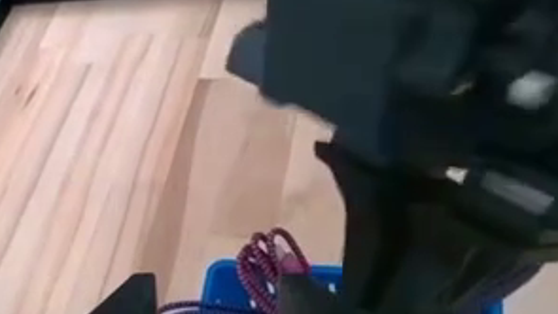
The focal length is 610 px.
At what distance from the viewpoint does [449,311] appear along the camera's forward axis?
203mm

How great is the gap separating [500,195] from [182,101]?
1.232 feet

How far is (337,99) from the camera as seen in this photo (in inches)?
5.81

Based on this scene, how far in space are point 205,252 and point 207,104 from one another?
142mm

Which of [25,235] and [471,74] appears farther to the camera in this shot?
[25,235]

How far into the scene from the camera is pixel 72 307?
415mm

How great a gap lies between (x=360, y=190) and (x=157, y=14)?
1.490 ft

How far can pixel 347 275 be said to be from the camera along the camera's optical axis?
0.711ft

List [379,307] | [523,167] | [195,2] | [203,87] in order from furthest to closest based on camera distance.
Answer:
[195,2] → [203,87] → [379,307] → [523,167]

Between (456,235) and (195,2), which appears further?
(195,2)

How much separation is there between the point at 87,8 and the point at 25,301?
334 millimetres

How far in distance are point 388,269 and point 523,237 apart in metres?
0.045

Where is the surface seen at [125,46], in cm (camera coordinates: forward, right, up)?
(58.1, -14.8, 10.7)

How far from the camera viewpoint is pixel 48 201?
1.572 ft

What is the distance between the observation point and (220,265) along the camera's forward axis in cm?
35.4

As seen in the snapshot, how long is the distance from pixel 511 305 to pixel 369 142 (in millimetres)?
275

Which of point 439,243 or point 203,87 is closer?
point 439,243

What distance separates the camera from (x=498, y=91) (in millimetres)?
147

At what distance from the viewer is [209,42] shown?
22.21 inches

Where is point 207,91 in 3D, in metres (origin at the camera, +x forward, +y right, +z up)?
(0.526, -0.063, 0.055)

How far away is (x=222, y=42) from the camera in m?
0.561

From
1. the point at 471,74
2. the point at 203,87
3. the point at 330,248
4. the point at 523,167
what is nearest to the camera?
the point at 471,74

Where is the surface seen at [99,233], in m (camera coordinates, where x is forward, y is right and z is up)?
(0.452, -0.137, -0.058)
